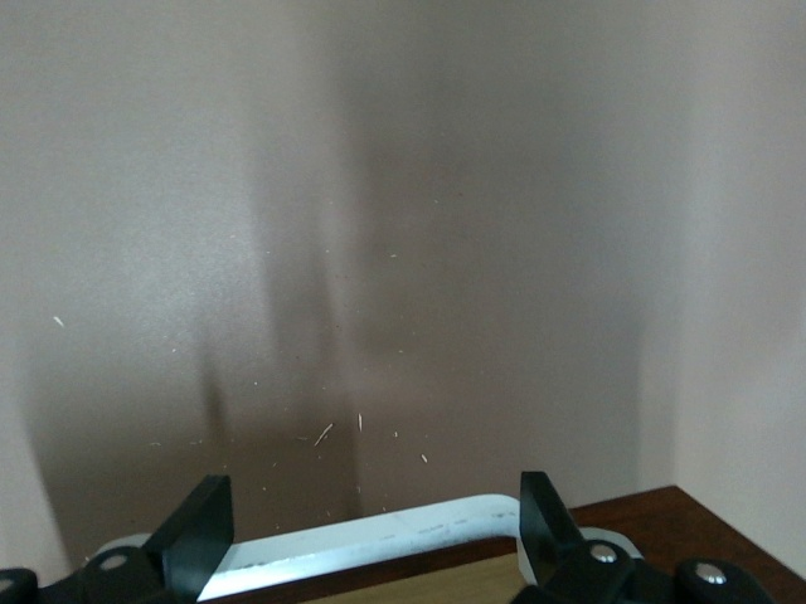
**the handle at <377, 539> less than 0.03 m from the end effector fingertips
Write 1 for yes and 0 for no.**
1

